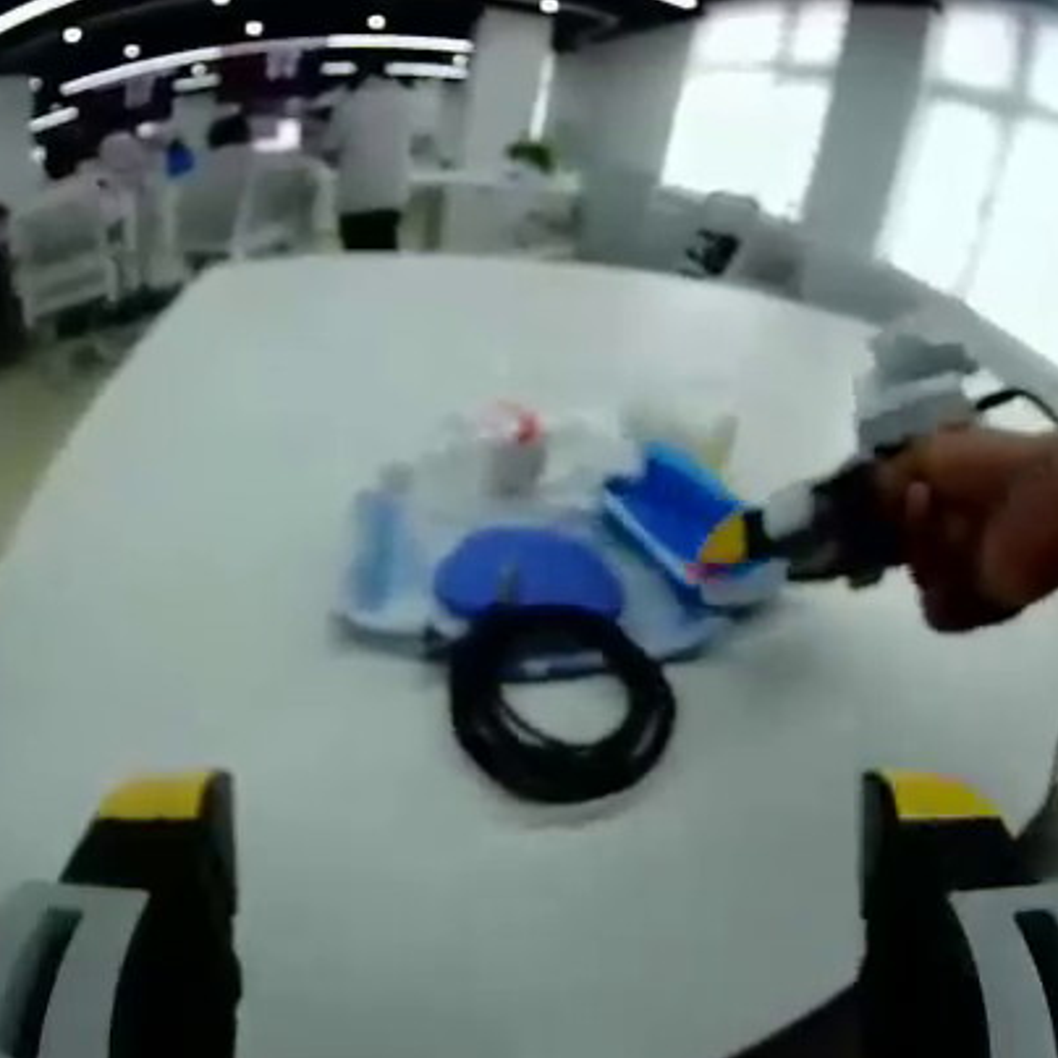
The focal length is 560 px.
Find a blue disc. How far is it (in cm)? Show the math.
Pixel: (498, 564)
Endpoints: (436, 573), (614, 573)
Size in the image = 614 − 436 = 178 px
True size ≈ 10.5 cm
Distance = focal length × true size / size in the image = 560 × 10.5 / 178 = 33.0 cm
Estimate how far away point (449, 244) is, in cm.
274.4
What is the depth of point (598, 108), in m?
3.922
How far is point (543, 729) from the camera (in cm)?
25.8
